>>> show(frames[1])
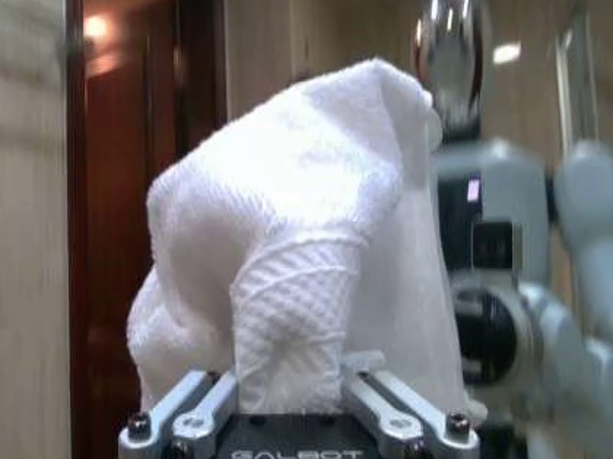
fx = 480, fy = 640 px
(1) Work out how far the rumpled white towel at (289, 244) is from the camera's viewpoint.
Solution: ~0.17m
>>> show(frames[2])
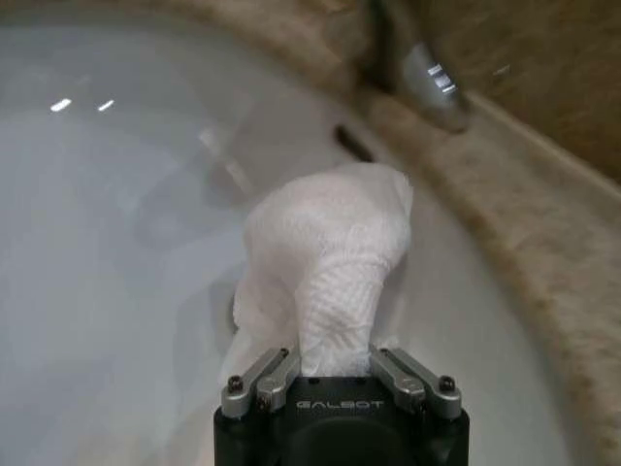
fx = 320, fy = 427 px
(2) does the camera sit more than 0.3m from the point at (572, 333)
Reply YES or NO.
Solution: NO
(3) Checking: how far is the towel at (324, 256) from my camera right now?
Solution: ~0.17m
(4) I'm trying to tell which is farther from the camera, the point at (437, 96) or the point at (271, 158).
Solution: The point at (271, 158)
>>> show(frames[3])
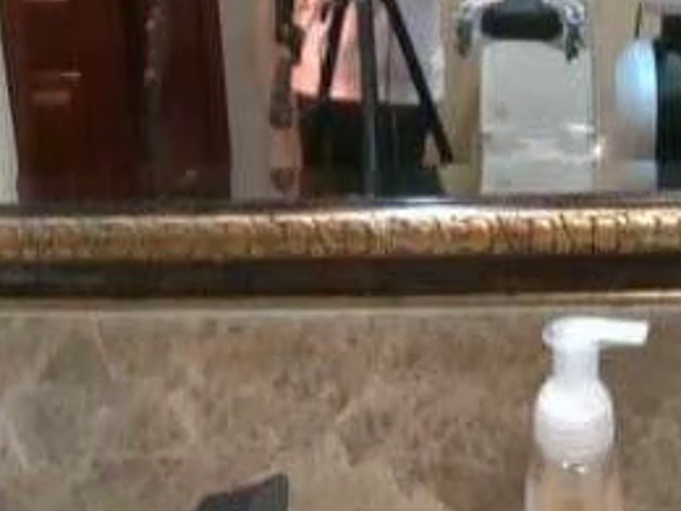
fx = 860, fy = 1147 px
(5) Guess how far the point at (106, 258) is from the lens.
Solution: ~0.59m
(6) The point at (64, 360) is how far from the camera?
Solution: ~0.61m
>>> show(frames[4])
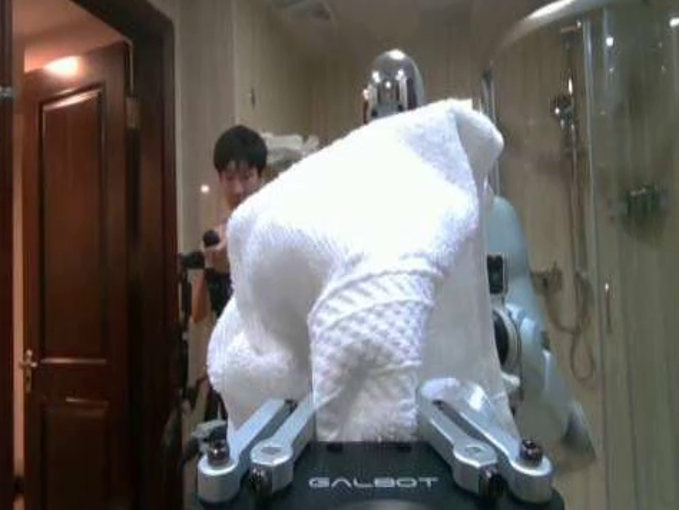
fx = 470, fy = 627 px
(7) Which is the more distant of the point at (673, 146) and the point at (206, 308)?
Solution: The point at (673, 146)
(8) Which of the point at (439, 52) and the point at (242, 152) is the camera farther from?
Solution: The point at (439, 52)
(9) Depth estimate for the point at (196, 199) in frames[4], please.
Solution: ~2.09m
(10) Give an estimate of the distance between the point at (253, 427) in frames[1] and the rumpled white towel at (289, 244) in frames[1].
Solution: ~0.05m
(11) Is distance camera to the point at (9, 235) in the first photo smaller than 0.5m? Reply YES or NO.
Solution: NO
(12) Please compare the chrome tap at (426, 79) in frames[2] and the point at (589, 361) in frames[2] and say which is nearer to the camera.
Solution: The point at (589, 361) in frames[2]
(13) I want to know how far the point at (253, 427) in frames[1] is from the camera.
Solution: ~0.15m
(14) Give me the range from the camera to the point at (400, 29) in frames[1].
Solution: ~2.69m
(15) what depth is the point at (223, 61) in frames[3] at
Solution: ~1.98m
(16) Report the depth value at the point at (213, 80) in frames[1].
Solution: ~1.86m
